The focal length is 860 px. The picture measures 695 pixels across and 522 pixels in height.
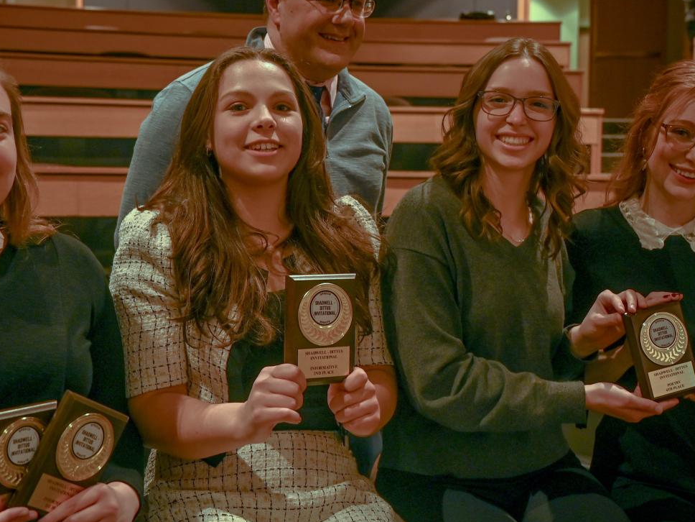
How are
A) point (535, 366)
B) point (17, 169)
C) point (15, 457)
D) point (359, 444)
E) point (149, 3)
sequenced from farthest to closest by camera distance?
point (149, 3) > point (359, 444) > point (535, 366) > point (17, 169) > point (15, 457)

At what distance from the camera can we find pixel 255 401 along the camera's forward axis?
49.9 inches

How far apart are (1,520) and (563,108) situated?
4.05ft

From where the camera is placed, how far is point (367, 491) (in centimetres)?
151

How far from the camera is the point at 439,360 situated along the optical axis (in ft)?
5.00

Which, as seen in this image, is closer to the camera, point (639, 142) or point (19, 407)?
point (19, 407)

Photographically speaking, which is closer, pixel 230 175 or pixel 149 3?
pixel 230 175

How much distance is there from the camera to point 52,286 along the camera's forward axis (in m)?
1.36

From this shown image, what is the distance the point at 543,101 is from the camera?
65.5 inches

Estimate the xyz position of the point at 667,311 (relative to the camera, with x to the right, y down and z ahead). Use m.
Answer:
(0.56, 0.09, 1.53)

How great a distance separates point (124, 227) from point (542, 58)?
858mm

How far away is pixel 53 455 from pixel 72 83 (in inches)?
194

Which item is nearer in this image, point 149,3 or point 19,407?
point 19,407

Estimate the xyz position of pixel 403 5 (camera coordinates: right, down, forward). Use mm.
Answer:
(584, -2687, 9042)

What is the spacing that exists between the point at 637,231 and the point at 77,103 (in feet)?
10.6

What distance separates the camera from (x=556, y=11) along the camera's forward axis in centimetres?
1244

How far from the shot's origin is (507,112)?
166cm

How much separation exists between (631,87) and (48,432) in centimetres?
1033

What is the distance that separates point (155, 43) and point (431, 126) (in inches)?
124

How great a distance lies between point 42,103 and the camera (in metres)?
4.24

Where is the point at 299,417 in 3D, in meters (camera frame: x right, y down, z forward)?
(-0.07, 0.23, 1.24)

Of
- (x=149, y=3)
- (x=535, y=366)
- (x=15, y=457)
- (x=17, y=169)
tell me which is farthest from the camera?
(x=149, y=3)

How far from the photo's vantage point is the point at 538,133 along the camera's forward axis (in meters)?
1.67
